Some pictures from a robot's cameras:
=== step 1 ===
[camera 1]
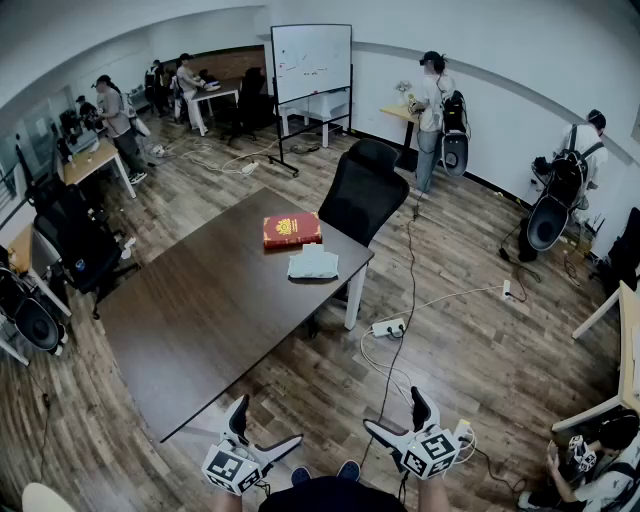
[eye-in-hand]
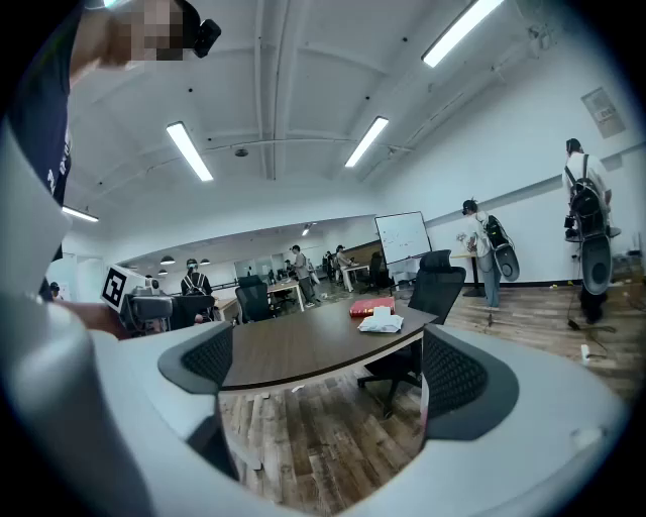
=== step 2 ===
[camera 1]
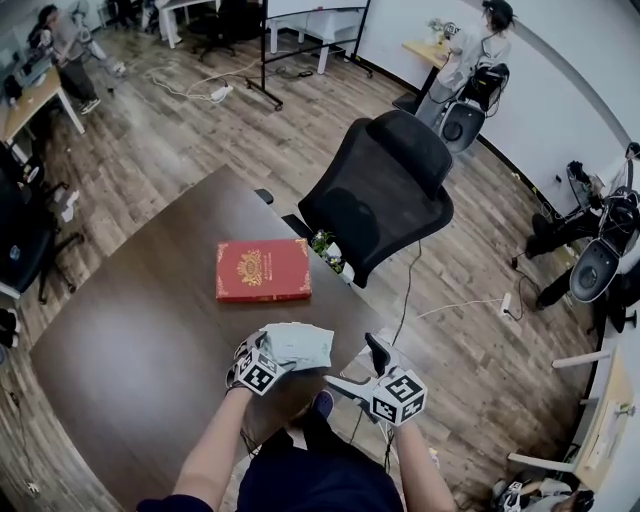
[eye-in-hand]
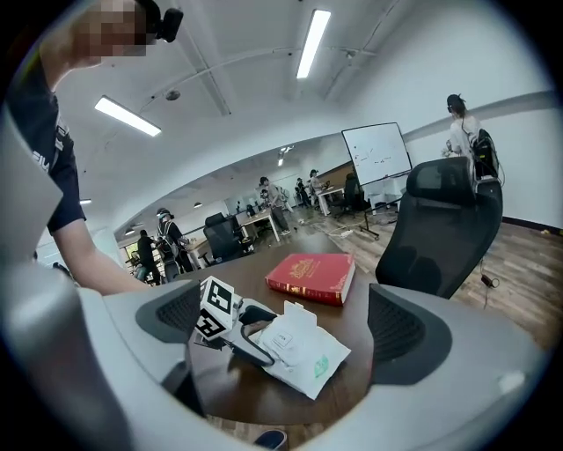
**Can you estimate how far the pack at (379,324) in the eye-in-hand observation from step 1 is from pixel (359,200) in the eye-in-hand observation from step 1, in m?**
roughly 3.99 m

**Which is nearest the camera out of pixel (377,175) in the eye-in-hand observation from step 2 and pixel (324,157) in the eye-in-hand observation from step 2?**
pixel (377,175) in the eye-in-hand observation from step 2

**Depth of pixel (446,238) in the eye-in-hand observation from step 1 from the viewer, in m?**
roughly 2.63 m

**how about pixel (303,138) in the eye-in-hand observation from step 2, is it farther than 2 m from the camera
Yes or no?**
yes

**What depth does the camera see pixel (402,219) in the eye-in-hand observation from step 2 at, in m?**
roughly 0.56 m

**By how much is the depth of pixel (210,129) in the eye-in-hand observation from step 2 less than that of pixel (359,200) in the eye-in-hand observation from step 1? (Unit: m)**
1.50 m

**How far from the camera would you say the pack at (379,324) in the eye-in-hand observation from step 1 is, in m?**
roughly 0.67 m

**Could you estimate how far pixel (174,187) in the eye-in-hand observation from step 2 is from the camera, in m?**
roughly 2.76 m

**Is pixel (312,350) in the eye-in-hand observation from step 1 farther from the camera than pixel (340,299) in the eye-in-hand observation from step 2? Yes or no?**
yes

